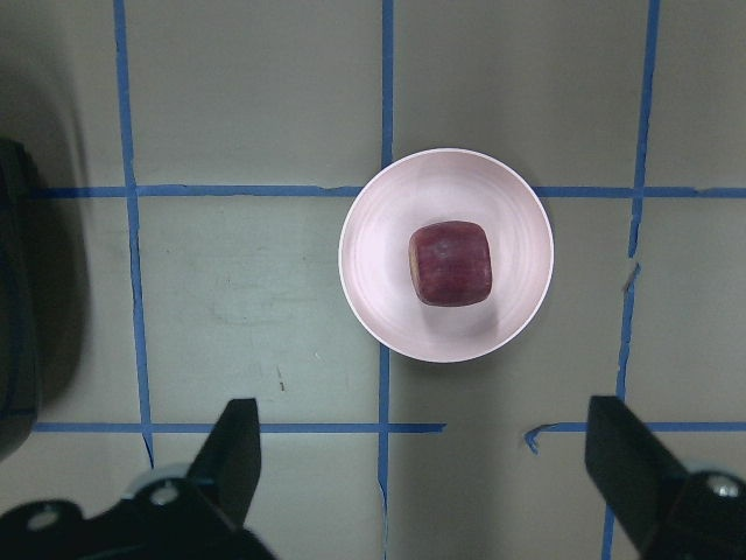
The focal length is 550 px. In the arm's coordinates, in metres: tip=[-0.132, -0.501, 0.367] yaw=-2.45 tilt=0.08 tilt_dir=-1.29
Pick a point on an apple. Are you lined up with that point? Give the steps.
Apple: at (451, 263)
Where the gripper would land: (391, 269)
Offset right in the picture ~ 0.047 m
Offset up in the picture ~ 0.014 m
Picture right, in the arm's axes = (cos(yaw), sin(yaw)) = (cos(-2.45), sin(-2.45)) = (-0.770, -0.638)
Picture up, in the arm's axes = (-sin(yaw), cos(yaw)) = (0.638, -0.770)
Move = offset right * picture right + offset up * picture up = 0.047 * (-0.770, -0.638) + 0.014 * (0.638, -0.770) = (-0.027, -0.041) m
Goal = tip + move = (-0.132, -0.501) + (-0.027, -0.041) = (-0.159, -0.542) m
Distance to move = sqrt((-0.027)**2 + (-0.041)**2) = 0.049 m
Lined up (within 0.02 m)? 0.049 >= 0.02, so no
